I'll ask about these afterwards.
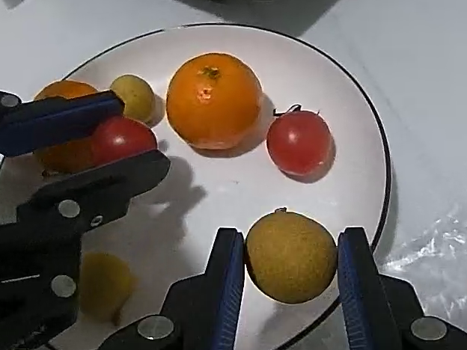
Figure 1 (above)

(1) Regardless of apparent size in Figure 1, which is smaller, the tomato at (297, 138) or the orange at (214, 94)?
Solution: the tomato
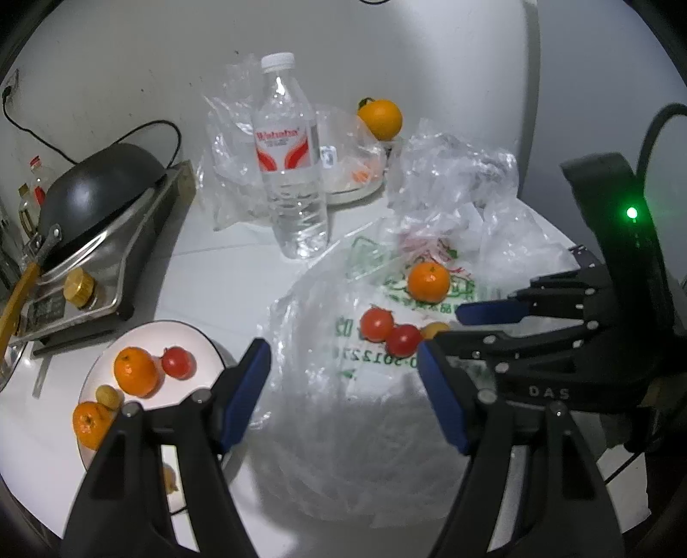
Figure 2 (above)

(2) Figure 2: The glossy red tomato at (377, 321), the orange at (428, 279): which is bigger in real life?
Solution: the orange
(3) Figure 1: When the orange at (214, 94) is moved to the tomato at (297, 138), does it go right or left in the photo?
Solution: right
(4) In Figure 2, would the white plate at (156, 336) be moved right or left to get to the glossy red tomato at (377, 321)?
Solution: right
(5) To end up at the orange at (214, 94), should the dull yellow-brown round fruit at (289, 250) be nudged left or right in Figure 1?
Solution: left
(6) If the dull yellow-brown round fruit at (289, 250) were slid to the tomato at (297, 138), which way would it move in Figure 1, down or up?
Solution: up
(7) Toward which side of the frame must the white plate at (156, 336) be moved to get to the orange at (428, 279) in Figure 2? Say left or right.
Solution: right
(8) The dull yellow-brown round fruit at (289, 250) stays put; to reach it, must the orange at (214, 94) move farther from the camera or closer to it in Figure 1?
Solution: closer
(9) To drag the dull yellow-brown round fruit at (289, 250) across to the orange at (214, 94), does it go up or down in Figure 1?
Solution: up
